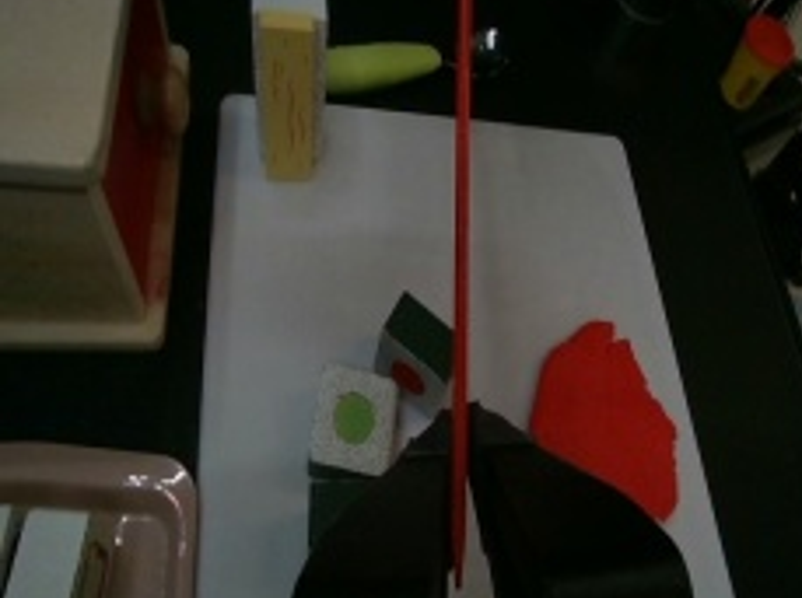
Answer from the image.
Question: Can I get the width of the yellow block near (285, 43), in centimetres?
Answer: About 2.6 cm.

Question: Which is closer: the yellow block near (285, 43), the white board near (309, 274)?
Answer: The yellow block.

